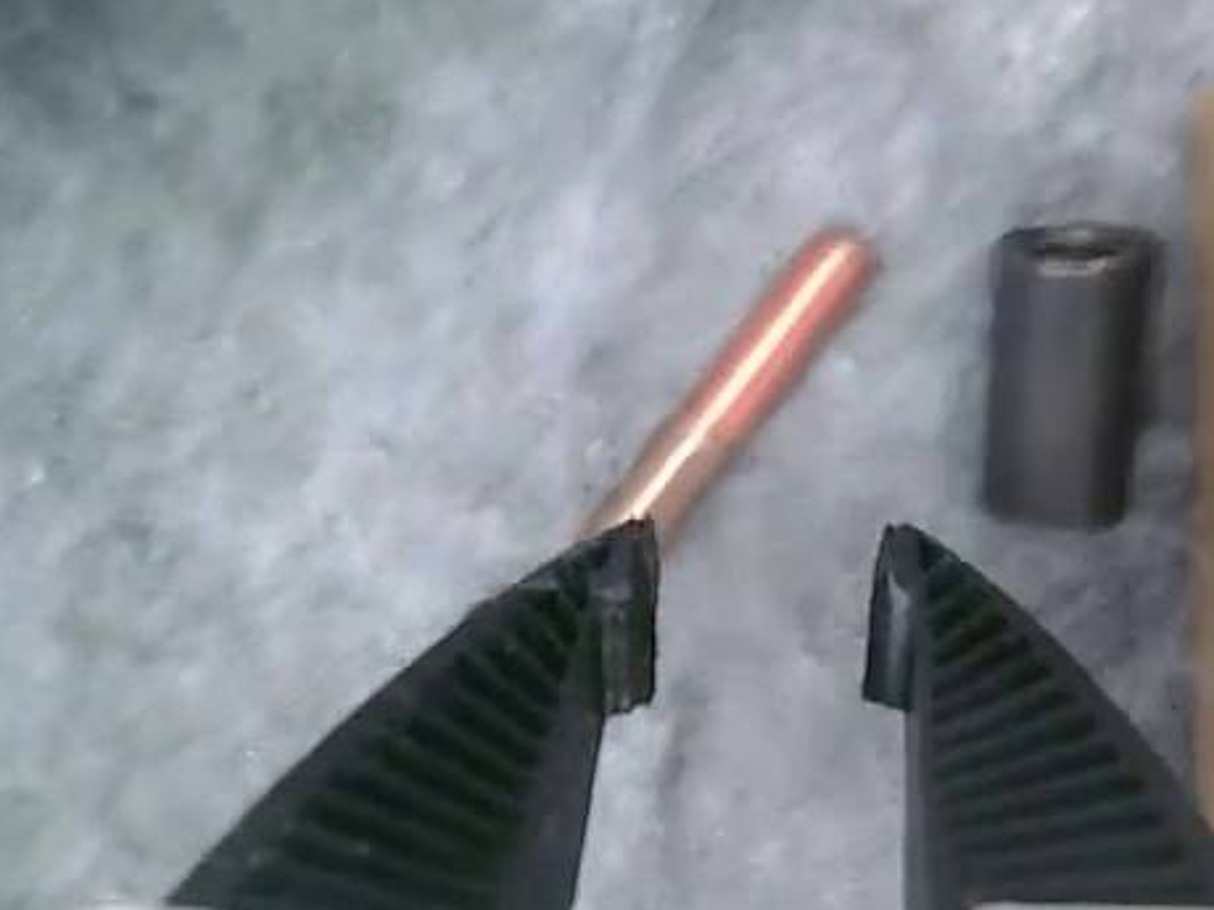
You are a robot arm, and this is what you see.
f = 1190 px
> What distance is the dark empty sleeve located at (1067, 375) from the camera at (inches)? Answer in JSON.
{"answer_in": 5}
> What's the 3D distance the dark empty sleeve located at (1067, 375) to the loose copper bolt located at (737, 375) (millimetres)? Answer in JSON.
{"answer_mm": 38}
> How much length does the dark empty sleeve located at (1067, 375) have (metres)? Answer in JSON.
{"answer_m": 0.04}
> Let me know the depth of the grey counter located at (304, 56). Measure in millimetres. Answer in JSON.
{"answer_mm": 128}
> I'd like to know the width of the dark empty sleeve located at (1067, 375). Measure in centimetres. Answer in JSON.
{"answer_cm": 2}
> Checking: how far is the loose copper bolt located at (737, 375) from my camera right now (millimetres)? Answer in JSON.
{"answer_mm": 140}
